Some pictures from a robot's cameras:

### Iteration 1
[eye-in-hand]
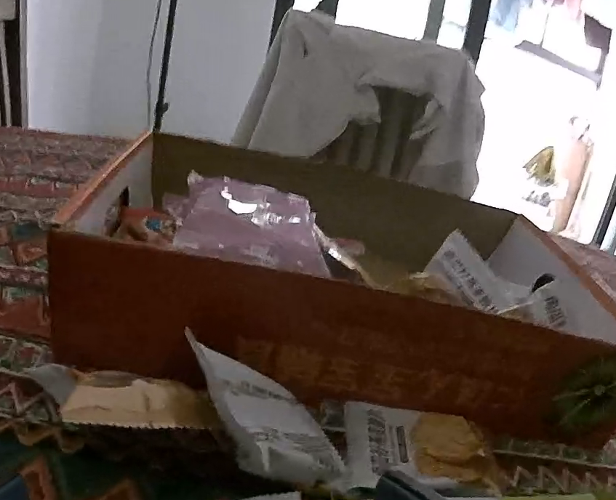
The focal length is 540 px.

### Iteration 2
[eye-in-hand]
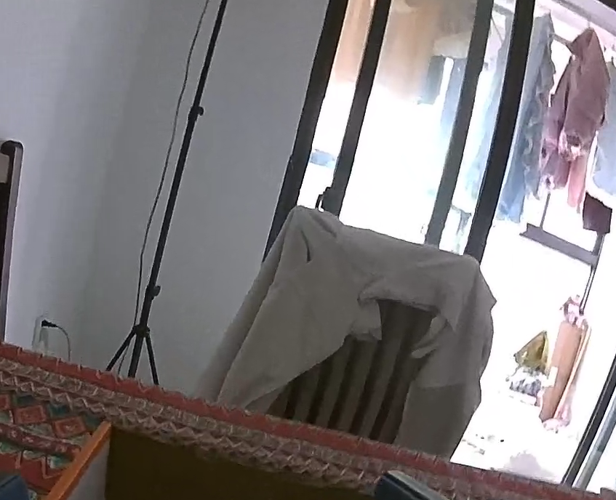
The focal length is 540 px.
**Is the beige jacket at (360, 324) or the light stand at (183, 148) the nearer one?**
The beige jacket, it seems.

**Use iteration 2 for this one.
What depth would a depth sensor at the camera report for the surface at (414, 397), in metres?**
1.113 m from the camera.

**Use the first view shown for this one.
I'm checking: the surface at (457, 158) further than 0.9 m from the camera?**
yes

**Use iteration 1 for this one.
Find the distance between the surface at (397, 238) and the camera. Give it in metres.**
The depth is 0.464 m.

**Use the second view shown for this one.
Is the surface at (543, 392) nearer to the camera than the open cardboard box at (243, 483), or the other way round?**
the open cardboard box at (243, 483)

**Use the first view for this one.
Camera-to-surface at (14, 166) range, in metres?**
Depth: 0.496 m.

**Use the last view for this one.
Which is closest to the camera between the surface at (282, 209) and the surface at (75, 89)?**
Should be the surface at (75, 89).

